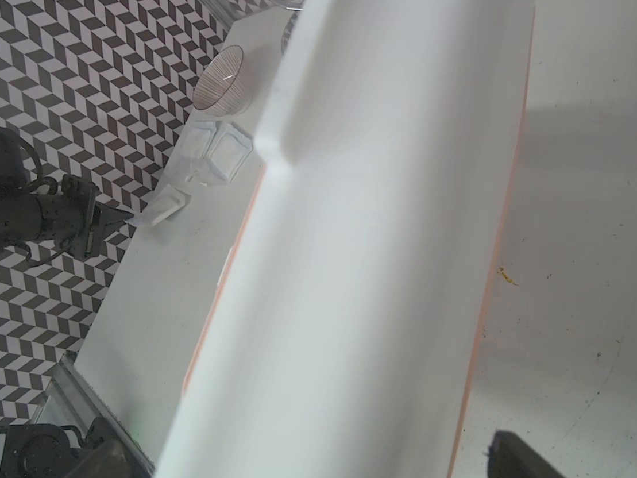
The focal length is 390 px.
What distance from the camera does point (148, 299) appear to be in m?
0.547

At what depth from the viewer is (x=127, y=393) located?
49.7cm

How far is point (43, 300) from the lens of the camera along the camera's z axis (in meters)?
0.611

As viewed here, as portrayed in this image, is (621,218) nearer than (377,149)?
No

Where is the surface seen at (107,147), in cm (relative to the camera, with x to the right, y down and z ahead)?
(-38.6, -15.4, 66.0)

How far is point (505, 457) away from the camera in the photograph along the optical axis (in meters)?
0.082

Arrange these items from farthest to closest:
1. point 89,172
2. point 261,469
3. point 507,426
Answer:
point 89,172 > point 507,426 > point 261,469

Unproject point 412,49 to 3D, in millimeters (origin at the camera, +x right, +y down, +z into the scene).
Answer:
(16, -31, 69)

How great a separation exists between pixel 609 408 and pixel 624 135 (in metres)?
0.183

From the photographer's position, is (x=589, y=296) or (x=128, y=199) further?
(x=128, y=199)

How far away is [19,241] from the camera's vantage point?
435mm

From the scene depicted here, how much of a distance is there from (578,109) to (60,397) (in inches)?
30.04

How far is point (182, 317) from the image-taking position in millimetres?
489

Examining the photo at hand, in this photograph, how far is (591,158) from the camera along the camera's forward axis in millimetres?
314

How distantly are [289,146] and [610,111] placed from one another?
35.0 cm

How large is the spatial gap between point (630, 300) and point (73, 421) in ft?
2.196

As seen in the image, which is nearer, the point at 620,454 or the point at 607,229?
the point at 620,454

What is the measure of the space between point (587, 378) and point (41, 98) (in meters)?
0.750

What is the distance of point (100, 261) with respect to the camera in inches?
26.45

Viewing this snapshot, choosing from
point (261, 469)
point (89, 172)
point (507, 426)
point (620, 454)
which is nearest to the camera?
point (261, 469)

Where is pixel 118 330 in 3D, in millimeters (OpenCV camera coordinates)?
(-310, 133, 562)

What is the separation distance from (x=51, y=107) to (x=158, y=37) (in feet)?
0.782

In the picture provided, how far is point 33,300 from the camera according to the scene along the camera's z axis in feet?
1.966
